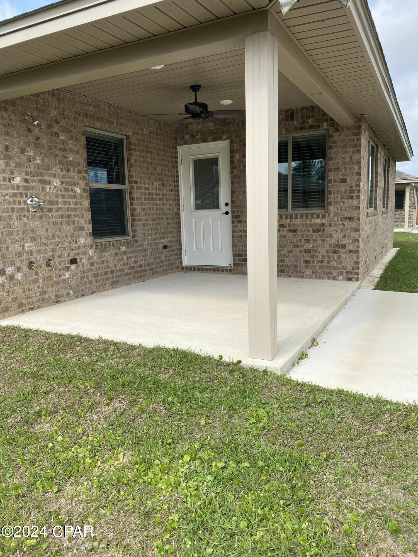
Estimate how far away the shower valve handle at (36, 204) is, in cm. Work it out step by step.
Opposite edges: (30, 210), (42, 200)
Actual span ≈ 17.8 cm
Span in the image = √((42 - 30)² + (210 - 200)²) = 16 px
Focal length ≈ 420 px
Distance from the camera = focal length × actual span / span in the image = 420 × 17.8 / 16 = 467.2 cm
